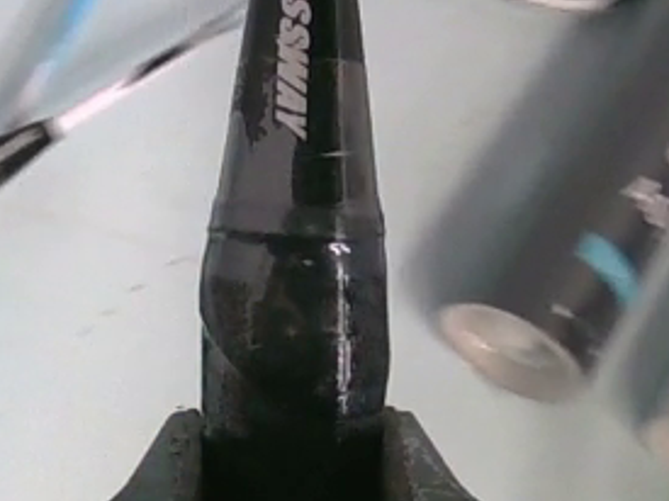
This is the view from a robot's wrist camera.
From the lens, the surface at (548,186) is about 467 millimetres away.
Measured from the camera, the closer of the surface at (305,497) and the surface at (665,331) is the surface at (305,497).
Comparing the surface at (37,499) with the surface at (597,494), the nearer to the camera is the surface at (37,499).
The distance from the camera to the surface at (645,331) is 470 millimetres.
